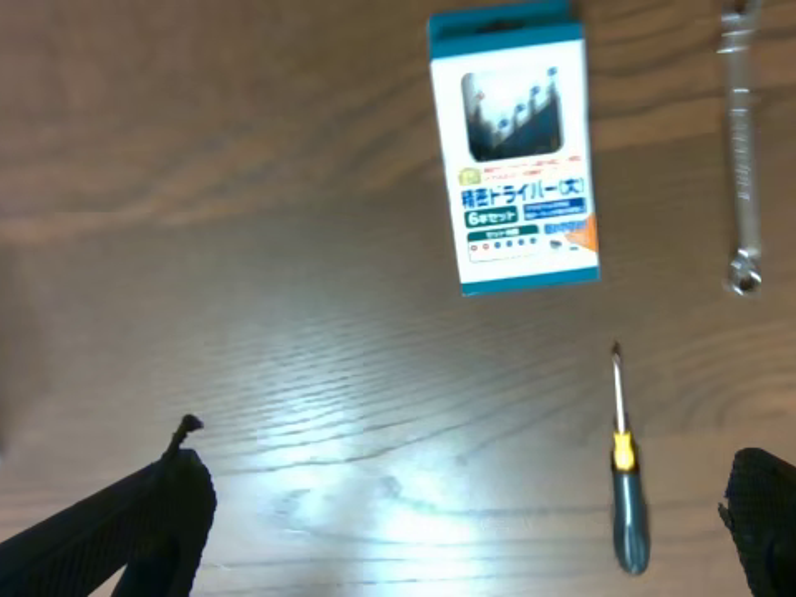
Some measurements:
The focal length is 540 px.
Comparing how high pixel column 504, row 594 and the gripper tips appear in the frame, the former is lower.
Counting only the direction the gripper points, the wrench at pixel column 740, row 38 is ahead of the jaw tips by 24.4 centimetres.
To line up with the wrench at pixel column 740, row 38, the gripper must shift right.
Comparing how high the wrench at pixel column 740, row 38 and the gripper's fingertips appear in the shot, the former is higher.
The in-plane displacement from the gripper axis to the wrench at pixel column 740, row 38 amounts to 14.5 centimetres right and 7.8 centimetres up.
